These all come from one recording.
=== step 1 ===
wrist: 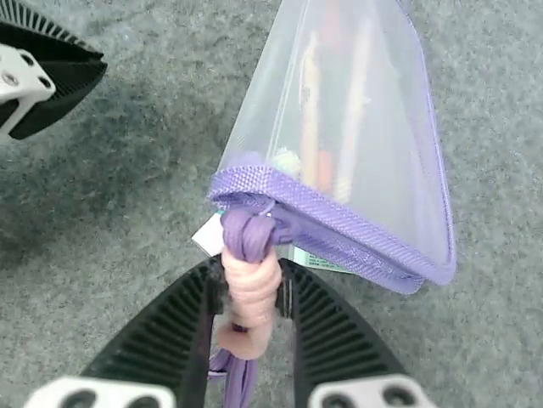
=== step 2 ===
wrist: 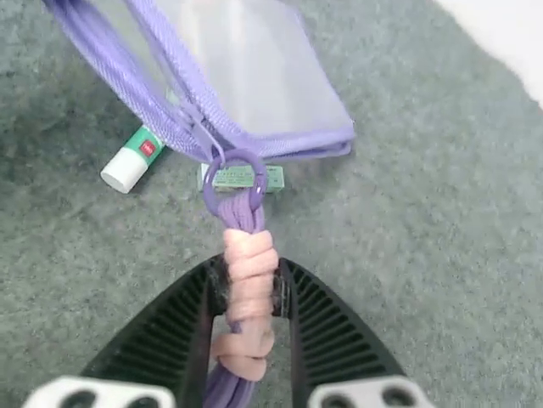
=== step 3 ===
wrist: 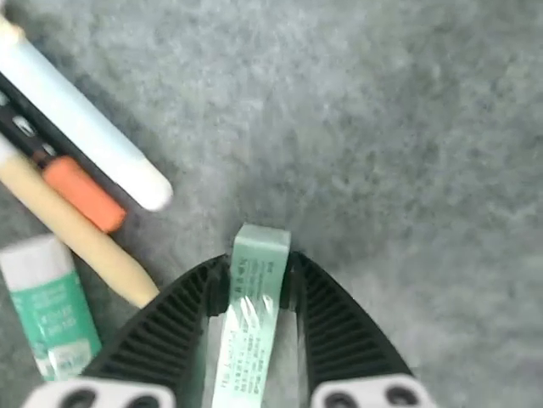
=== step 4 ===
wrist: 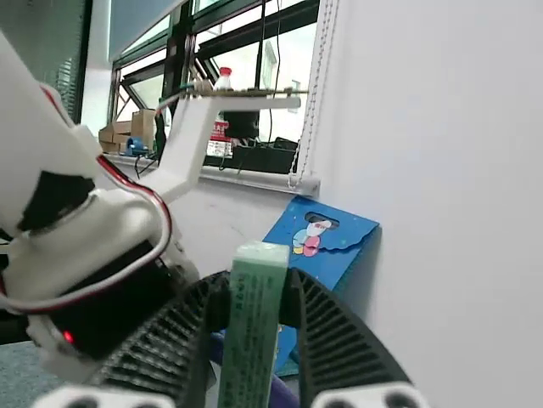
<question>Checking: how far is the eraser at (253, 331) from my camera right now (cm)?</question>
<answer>around 12.0cm</answer>
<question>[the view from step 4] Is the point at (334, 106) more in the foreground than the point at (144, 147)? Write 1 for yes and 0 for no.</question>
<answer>1</answer>
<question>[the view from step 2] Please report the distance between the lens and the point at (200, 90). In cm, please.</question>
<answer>around 15.1cm</answer>
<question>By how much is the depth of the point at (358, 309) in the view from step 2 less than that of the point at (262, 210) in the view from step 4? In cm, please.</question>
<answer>45.9cm</answer>
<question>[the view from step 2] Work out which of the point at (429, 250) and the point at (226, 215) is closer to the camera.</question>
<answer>the point at (226, 215)</answer>
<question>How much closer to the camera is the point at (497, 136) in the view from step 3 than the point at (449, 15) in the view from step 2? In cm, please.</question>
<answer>32.8cm</answer>
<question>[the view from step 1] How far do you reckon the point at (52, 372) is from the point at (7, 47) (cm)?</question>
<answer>around 16.0cm</answer>
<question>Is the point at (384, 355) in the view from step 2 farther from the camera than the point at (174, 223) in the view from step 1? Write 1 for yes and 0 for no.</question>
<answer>0</answer>
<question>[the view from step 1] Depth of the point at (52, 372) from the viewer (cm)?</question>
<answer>around 20.3cm</answer>
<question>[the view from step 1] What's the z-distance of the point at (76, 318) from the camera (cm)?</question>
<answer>around 21.1cm</answer>
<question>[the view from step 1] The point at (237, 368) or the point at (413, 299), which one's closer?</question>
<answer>the point at (237, 368)</answer>
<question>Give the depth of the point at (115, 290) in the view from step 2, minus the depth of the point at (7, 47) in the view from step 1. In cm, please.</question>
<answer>7.9cm</answer>
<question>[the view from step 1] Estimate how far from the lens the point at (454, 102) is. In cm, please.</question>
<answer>around 30.0cm</answer>
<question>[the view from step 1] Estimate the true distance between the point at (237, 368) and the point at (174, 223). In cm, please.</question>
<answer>around 12.4cm</answer>
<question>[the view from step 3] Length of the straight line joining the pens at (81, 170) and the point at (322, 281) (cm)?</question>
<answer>around 8.3cm</answer>
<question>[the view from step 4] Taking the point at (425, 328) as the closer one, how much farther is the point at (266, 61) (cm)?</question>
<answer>around 66.3cm</answer>
